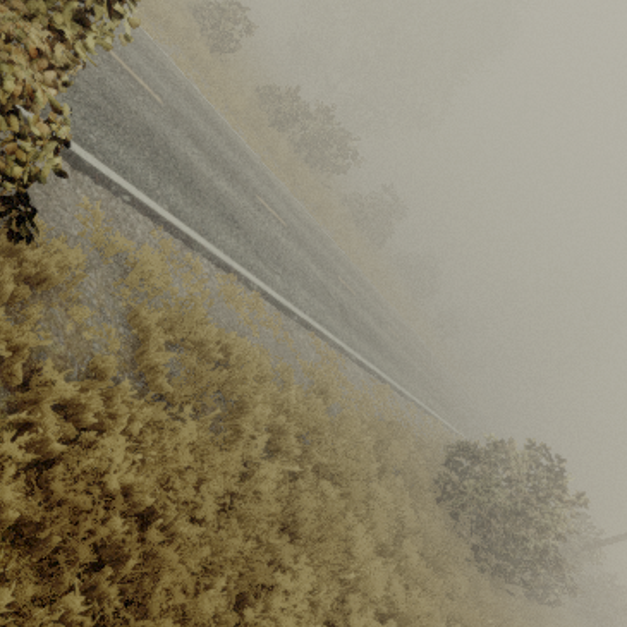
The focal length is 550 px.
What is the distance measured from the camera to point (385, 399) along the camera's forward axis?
17008mm

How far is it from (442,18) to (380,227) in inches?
746

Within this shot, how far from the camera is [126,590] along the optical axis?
430 centimetres

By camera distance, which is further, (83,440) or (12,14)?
(83,440)

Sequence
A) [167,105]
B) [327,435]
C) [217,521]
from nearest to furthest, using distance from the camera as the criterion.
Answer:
[217,521] → [327,435] → [167,105]

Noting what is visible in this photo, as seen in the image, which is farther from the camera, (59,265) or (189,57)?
(189,57)

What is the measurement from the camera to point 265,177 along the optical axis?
56.3 ft

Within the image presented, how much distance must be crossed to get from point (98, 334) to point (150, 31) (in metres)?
11.8

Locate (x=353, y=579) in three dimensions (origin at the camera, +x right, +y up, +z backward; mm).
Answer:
(498, -3748, -8013)

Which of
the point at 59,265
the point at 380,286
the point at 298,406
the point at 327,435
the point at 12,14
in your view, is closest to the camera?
the point at 12,14

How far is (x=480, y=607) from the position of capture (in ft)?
48.1

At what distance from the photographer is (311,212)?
76.2 feet

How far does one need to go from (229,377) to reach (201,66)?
1447 centimetres

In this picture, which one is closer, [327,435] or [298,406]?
[298,406]

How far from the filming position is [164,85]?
11815mm

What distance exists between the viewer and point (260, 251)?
40.3 ft

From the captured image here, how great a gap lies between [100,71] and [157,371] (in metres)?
5.73

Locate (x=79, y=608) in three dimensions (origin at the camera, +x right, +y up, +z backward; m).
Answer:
(-1.66, -2.09, -3.70)
